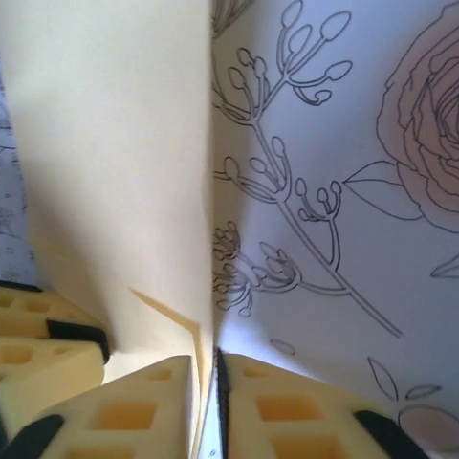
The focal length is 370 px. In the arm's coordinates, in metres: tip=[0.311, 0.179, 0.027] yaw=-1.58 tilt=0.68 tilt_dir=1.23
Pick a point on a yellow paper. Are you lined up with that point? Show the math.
Yellow paper: at (107, 76)
Spot straight below the gripper: (239, 344)
Offset right in the picture ≈ -0.042 m
Offset up in the picture ≈ 0.075 m
Picture right, in the arm's axes = (cos(yaw), sin(yaw)) = (cos(-1.58), sin(-1.58)) = (-0.009, -1.000)
Picture up, in the arm's axes = (-sin(yaw), cos(yaw)) = (1.000, -0.009)
Move = offset right × picture right + offset up × picture up = -0.042 × (-0.009, -1.000) + 0.075 × (1.000, -0.009) = (0.075, 0.041) m
Goal = tip + move = (0.311, 0.179) + (0.075, 0.041) = (0.386, 0.220) m
Length of the move = √(0.075² + 0.041²) = 0.085 m
Lined up (within 0.02 m)? 0.085 ≥ 0.02, so no
